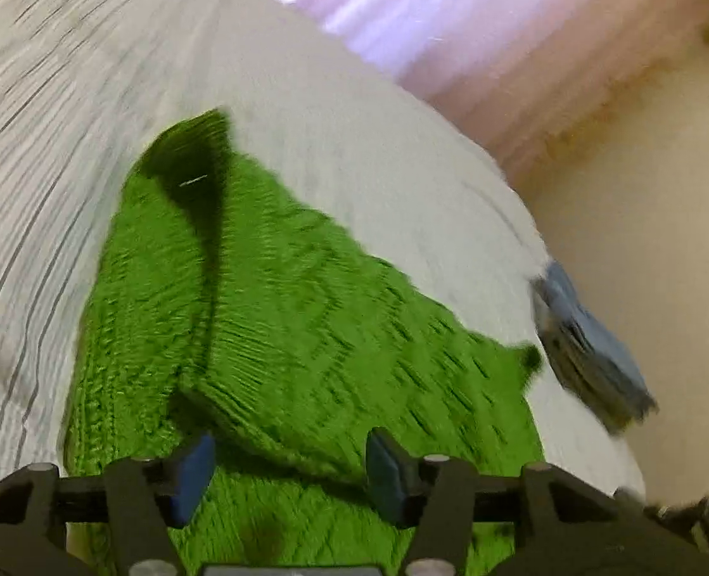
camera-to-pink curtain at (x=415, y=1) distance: 161.0 cm.
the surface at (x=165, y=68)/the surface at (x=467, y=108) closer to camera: The surface at (x=165, y=68).
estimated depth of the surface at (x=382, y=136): 78.5 cm.
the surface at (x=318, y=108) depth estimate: 64.0 cm.
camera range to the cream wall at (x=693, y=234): 165.8 cm.
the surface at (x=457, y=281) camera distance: 58.7 cm.
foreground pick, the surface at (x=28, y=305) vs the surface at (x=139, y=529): The surface at (x=139, y=529).
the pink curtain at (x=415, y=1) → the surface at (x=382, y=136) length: 121.7 cm.
